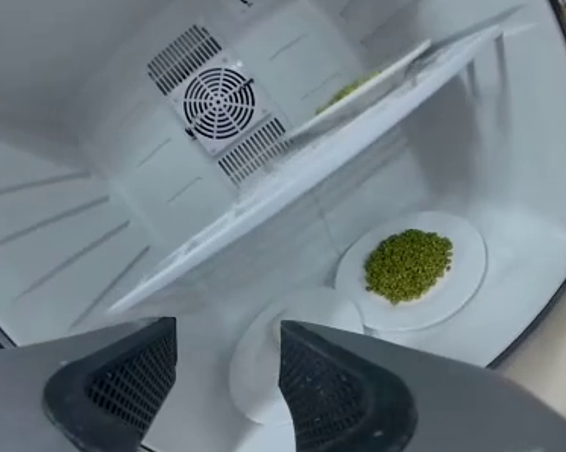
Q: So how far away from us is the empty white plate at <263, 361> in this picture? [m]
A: 0.227 metres.
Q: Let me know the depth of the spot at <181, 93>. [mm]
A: 216 millimetres.
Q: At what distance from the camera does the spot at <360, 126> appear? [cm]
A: 11.0 centimetres.
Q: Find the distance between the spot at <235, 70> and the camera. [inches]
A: 8.6 inches.
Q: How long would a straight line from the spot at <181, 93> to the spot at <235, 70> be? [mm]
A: 67 millimetres.
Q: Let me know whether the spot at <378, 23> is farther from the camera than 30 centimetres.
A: Nope.
